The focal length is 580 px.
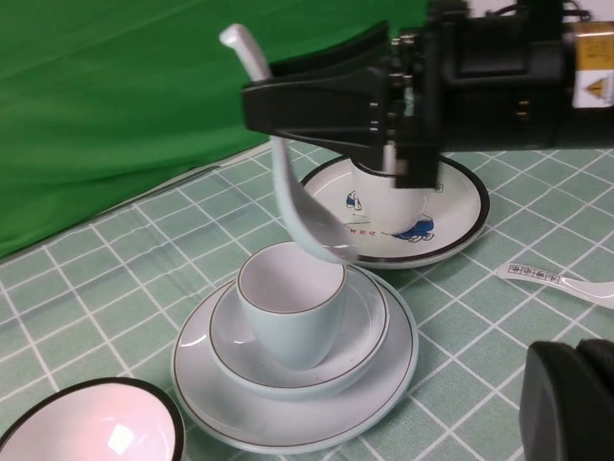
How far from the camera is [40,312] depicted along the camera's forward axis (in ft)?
1.693

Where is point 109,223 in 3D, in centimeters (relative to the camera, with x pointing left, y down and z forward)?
(20.1, -0.7, 60.8)

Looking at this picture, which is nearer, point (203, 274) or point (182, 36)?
point (203, 274)

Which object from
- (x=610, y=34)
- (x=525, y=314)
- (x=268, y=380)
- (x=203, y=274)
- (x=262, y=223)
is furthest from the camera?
(x=262, y=223)

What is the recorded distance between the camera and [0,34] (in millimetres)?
512

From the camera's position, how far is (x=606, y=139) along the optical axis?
244mm

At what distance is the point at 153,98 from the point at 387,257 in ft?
1.000

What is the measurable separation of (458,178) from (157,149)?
1.059 feet

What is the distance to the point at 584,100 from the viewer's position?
9.15 inches

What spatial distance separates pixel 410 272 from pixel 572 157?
0.263 m

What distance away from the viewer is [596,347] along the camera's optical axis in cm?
10.3

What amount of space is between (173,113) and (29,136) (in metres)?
0.143

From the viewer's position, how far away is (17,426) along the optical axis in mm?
362

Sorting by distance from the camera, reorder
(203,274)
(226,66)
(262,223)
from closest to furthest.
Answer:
(203,274) → (262,223) → (226,66)

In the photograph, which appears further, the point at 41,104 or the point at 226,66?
the point at 226,66

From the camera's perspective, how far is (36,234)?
59.1 cm

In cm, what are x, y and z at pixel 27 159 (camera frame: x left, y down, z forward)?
(26.1, -6.7, 56.6)

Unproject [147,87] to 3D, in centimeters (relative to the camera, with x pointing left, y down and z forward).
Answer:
(16.2, -14.6, 60.8)

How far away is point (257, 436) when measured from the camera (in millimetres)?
378

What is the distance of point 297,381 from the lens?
41.5 cm

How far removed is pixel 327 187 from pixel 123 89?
22.5 centimetres

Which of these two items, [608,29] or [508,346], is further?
[508,346]

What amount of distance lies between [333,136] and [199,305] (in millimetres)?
247
